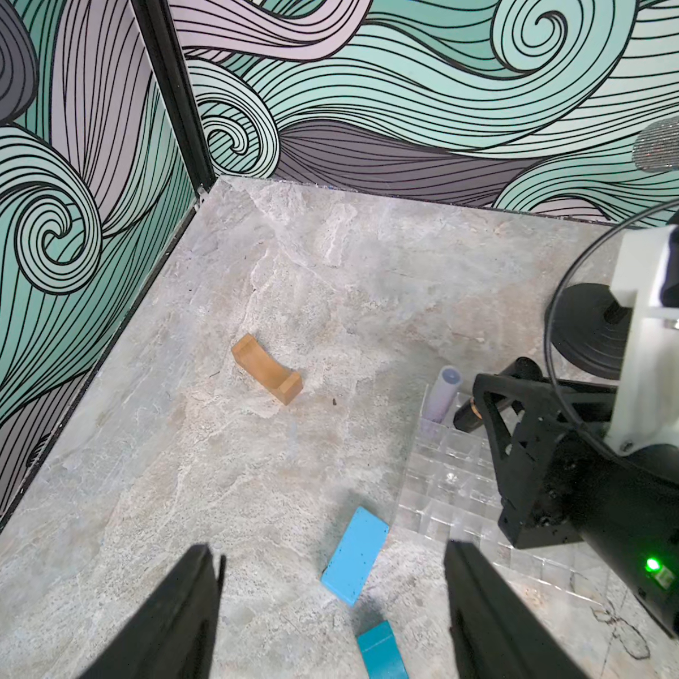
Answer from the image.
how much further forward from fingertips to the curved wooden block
27.0 centimetres
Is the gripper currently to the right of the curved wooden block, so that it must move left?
Yes
